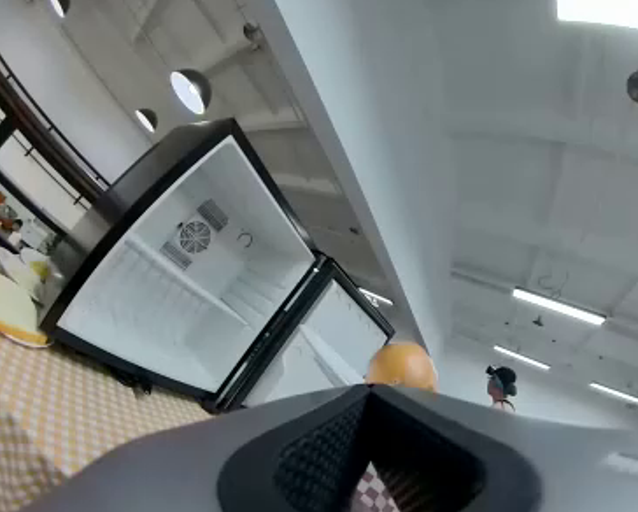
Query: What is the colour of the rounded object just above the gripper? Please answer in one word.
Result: Orange
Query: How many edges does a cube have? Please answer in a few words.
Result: Twelve edges
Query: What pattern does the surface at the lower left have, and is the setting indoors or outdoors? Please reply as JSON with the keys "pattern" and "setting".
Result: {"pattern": "checked", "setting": "indoors"}
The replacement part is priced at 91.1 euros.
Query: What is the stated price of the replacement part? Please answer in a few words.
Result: 91.1 euros
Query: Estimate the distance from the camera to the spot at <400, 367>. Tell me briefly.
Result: About 0.2 m from the camera.
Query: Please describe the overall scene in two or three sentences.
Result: The photo is a tilted view from a gripper, whose dark jaws appear at the bottom. A small black refrigerator with an empty white interior stands open beside a rounded orange object. Above them is a pale ceiling with hanging lamps and strip lights.
